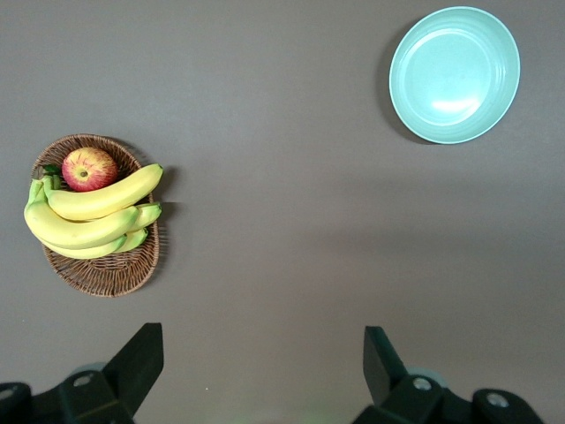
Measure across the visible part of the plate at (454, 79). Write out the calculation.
Actual size ≈ 19.5 cm
Edge pixels: (389, 75), (519, 75)
Apparent size = 519 - 389 = 130 px
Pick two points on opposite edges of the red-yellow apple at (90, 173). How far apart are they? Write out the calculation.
Actual size ≈ 6.4 cm
Edge pixels: (85, 147), (93, 189)
Apparent size = sqrt((93 - 85)^2 + (189 - 147)^2) = 43 px
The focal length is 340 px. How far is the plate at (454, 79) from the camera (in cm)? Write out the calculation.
Depth = focal length * actual size / apparent size = 340 * 19.5 / 130 = 51.0 cm
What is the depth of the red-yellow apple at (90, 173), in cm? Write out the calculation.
Depth = focal length * actual size / apparent size = 340 * 6.4 / 43 = 50.6 cm
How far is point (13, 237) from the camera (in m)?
0.61
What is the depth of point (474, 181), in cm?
57.5
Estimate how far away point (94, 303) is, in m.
0.63
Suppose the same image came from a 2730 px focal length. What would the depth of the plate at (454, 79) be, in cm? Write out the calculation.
Depth = focal length * actual size / apparent size = 2730 * 19.5 / 130 = 409.5 cm
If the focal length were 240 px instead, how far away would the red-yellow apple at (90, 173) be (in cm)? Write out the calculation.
Depth = focal length * actual size / apparent size = 240 * 6.4 / 43 = 35.7 cm
